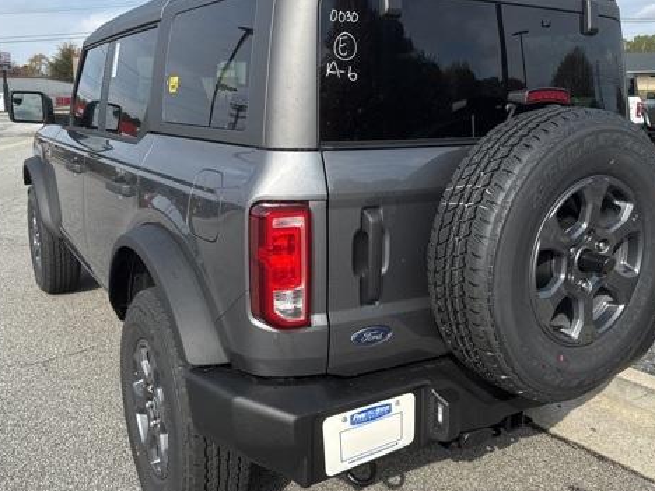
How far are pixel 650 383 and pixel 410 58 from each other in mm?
1961

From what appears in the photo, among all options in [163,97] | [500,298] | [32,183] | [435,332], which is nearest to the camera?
[500,298]

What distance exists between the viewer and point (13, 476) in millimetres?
2896

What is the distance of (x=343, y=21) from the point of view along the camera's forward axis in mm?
2038

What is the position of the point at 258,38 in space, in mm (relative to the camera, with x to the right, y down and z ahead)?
(-216, -645, 2081)

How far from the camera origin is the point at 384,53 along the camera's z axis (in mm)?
2115

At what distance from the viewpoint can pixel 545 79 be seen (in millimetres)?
2531

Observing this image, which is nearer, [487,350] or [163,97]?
[487,350]

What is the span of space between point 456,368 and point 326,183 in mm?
808

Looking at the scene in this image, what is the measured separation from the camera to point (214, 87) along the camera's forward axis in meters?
2.37

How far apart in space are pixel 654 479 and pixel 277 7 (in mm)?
2361

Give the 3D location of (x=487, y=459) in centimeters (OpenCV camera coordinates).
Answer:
(70, 93, 296)

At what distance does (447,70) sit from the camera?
226cm

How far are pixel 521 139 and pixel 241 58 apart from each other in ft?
3.07

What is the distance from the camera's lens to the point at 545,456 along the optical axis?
2.97m

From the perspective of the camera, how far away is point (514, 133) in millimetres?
2003

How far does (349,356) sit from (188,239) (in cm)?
68

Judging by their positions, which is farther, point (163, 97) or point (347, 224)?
point (163, 97)

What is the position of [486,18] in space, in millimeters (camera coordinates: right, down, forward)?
(562, -801, 2346)

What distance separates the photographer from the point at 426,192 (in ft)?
7.02

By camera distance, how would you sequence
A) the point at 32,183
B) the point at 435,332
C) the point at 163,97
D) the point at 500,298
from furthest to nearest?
the point at 32,183 → the point at 163,97 → the point at 435,332 → the point at 500,298

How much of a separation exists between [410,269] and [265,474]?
126 centimetres
